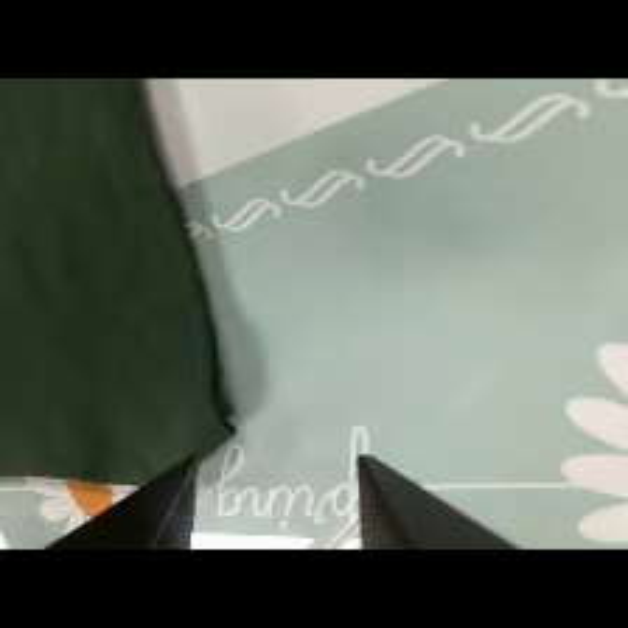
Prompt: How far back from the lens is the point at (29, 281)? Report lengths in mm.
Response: 341 mm

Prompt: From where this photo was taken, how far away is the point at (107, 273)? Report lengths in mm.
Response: 313 mm

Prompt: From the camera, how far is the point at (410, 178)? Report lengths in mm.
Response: 221 mm

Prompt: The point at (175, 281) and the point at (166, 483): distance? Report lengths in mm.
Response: 141 mm

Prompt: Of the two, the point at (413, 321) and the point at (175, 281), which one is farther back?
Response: the point at (175, 281)

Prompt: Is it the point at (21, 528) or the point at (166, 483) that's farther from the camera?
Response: the point at (21, 528)

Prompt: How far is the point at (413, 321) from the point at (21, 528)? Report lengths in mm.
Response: 340 mm

